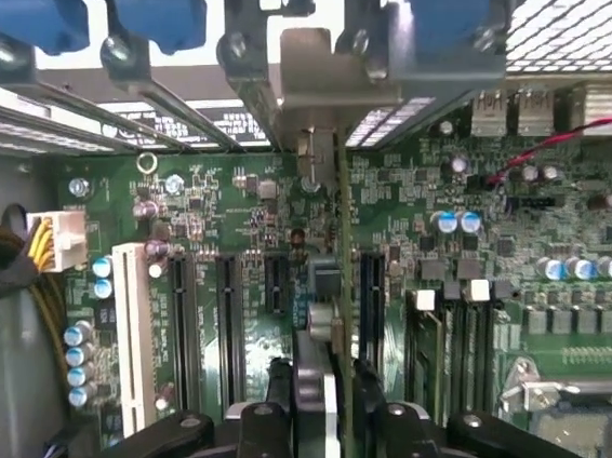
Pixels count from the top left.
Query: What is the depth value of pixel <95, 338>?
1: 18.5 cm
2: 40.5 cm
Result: 1
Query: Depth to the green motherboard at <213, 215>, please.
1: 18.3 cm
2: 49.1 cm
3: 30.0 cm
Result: 1
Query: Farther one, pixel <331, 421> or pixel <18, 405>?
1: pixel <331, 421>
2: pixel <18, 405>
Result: 2
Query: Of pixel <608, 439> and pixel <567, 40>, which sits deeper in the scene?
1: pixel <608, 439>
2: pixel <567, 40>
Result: 1
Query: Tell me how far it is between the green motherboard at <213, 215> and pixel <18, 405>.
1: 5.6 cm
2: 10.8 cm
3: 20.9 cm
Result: 2
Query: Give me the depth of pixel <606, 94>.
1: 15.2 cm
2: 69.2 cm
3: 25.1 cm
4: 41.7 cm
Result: 1
